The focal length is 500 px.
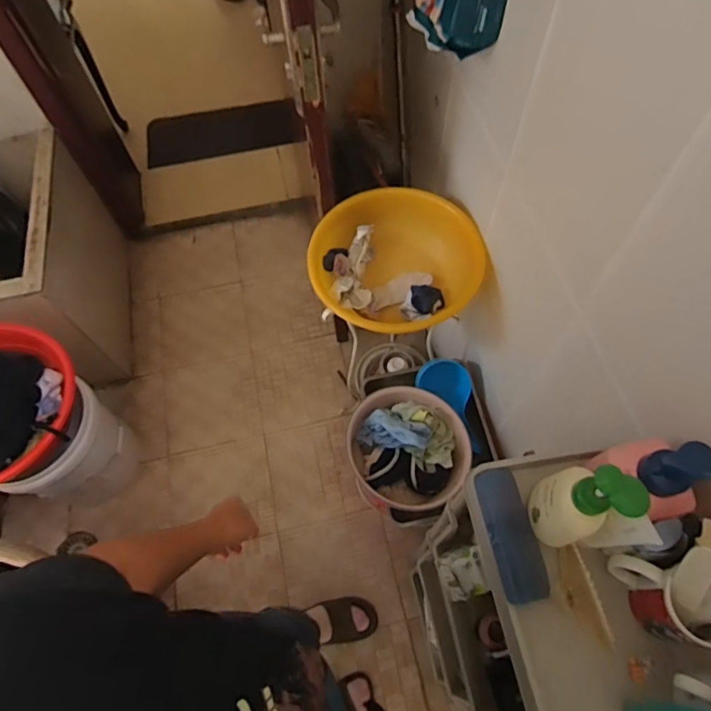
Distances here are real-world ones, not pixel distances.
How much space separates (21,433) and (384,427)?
83.8 cm

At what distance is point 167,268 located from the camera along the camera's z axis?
6.379ft

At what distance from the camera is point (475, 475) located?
62.0 cm

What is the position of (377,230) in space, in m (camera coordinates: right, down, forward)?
(0.052, -0.289, 1.152)

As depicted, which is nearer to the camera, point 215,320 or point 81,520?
point 81,520

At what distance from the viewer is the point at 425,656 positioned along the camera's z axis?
133.6 centimetres

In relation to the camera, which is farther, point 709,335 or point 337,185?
point 337,185

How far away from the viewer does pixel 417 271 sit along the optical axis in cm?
115.1

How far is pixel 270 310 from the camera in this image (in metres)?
1.83

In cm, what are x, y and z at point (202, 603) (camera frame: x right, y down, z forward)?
(-43.4, 70.5, 144.0)

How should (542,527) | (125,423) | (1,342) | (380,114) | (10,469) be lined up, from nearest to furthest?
1. (542,527)
2. (10,469)
3. (1,342)
4. (380,114)
5. (125,423)

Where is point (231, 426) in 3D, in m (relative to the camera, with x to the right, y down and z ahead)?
(-0.410, 0.234, 1.666)

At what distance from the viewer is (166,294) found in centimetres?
187.8

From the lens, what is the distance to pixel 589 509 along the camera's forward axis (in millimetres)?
500

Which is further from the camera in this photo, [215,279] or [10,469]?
[215,279]

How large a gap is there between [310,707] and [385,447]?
0.87 meters

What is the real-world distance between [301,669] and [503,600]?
1.024ft

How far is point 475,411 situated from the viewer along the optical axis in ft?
4.20

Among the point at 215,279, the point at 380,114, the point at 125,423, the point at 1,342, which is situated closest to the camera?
the point at 1,342

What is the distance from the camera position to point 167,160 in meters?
2.25

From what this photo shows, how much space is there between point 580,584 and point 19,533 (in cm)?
168.8

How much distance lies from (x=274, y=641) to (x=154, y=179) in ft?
7.28

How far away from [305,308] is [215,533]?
1.21 m
